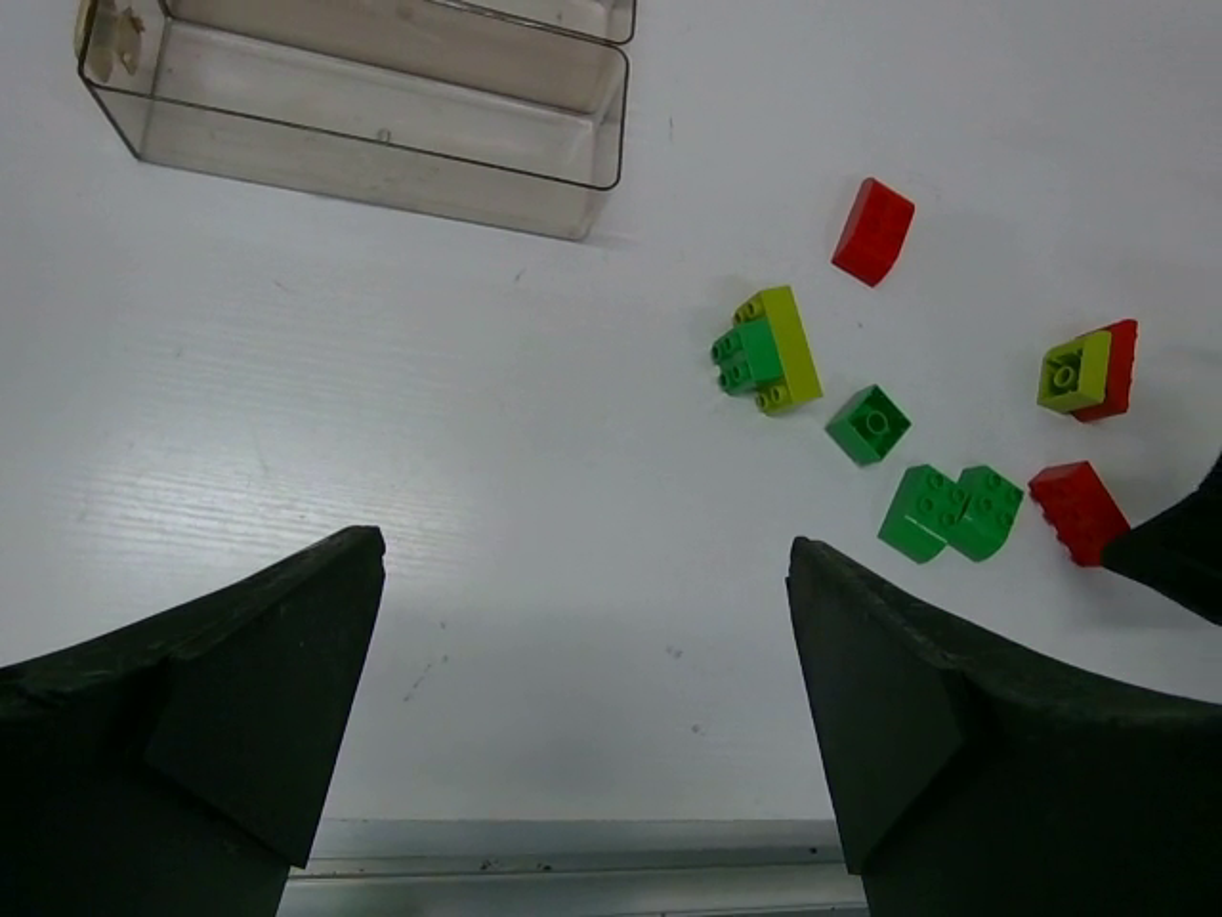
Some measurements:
After a 180-degree roll of the camera about its lens axis, is the long red lego at pixel (1072, 495) pictured to the right or left of the yellow-green brick at pixel (774, 304)?
Left
If the long red lego at pixel (1072, 495) got shoved away from the single-stud green brick at pixel (867, 428), would it move to the right from the camera's view?
Yes
